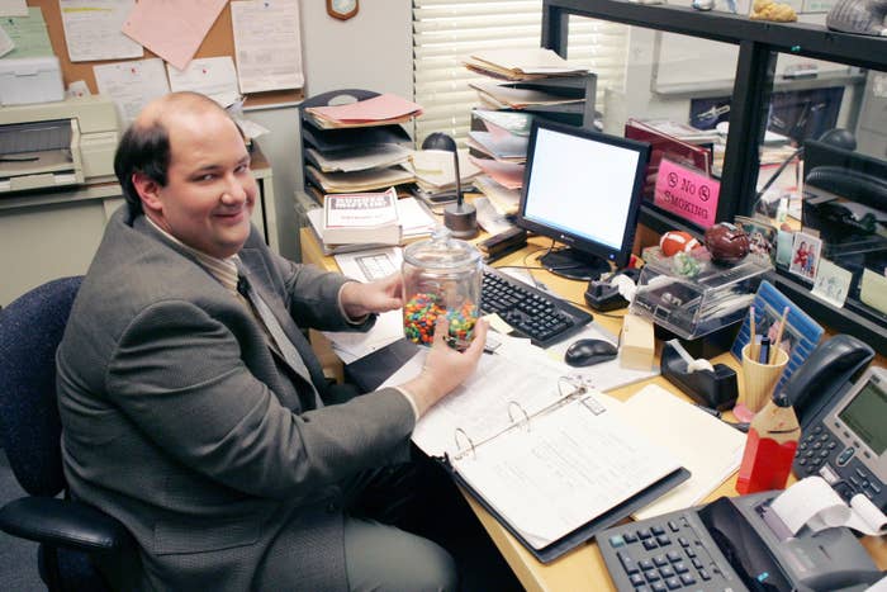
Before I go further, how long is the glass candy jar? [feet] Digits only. 0.8
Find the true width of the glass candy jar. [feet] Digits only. 0.5
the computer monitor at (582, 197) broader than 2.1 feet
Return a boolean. false
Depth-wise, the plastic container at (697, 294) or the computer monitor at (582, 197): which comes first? plastic container
